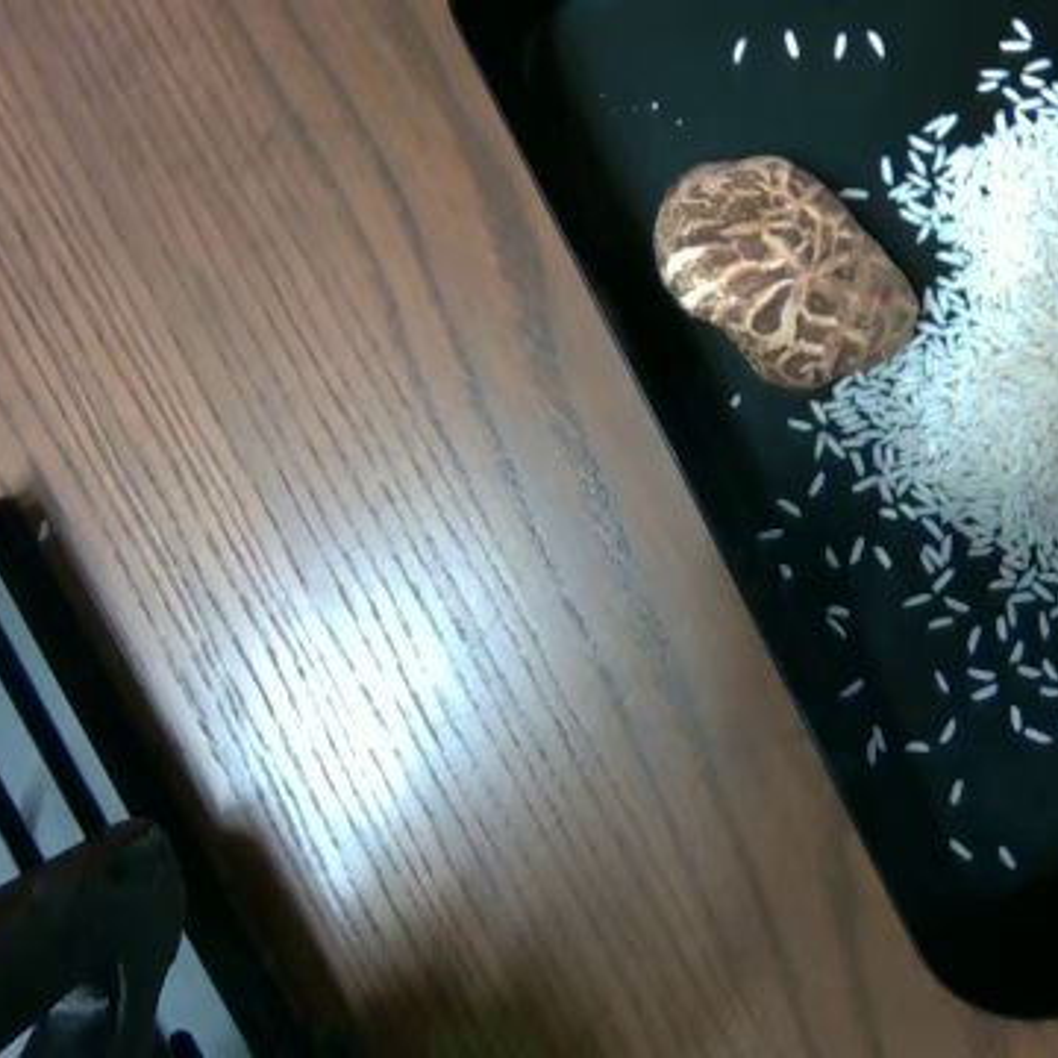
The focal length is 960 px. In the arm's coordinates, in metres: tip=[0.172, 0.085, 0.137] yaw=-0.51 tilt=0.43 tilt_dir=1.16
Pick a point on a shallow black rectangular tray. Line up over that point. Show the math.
Shallow black rectangular tray: at (627, 98)
Where the gripper would land: (652, 642)
Error right in the picture ≈ -0.007 m
Error up in the picture ≈ 0.137 m
Picture right, in the arm's axes = (cos(yaw), sin(yaw)) = (cos(-0.51), sin(-0.51)) = (0.873, -0.488)
Picture up, in the arm's axes = (-sin(yaw), cos(yaw)) = (0.488, 0.873)
Move = error right * picture right + error up * picture up = -0.007 * (0.873, -0.488) + 0.137 * (0.488, 0.873) = (0.061, 0.123) m
Target = tip + move = (0.172, 0.085) + (0.061, 0.123) = (0.233, 0.208) m
Length of the move = sqrt(0.061^2 + 0.123^2) = 0.137 m
Lined up before the move (within 0.02 m)? 0.137 >= 0.02, so no
